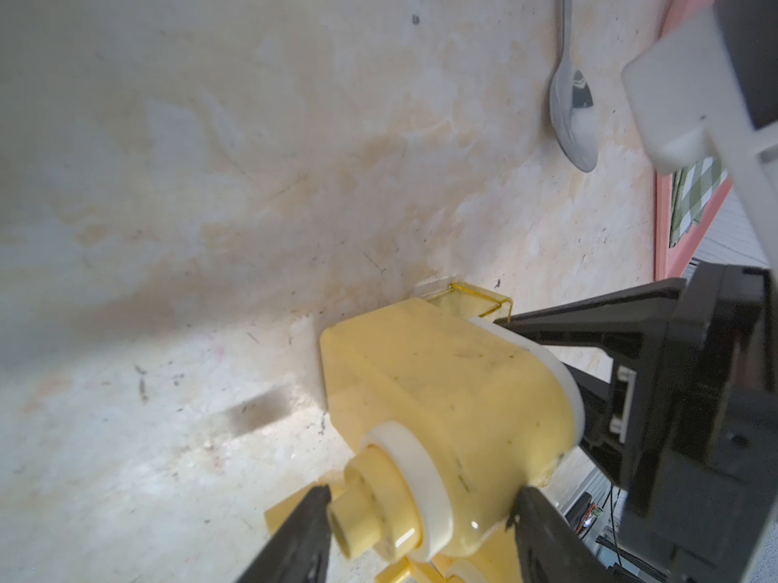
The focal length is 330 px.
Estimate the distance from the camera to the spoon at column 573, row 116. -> 17.9 centimeters
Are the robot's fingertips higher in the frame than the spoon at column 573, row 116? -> no
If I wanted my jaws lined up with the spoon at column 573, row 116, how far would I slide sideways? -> right 9.0 centimeters
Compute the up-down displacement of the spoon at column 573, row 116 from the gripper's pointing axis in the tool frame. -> up 9.1 centimeters
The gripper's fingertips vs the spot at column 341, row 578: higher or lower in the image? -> higher
